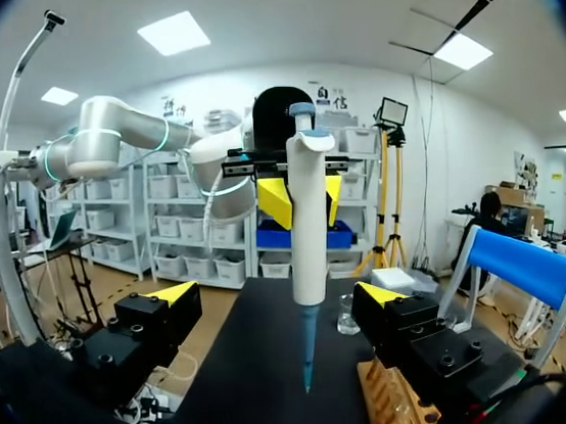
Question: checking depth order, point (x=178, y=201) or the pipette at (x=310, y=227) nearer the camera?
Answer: the pipette at (x=310, y=227)

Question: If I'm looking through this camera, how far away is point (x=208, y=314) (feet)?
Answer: 5.4ft

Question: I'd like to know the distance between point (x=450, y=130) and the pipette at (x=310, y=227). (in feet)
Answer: 10.6ft

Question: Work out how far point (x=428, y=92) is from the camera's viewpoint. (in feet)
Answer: 6.9ft

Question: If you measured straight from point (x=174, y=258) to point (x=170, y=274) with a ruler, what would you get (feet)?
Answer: 0.8ft

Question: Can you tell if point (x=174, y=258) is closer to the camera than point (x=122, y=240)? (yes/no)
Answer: yes

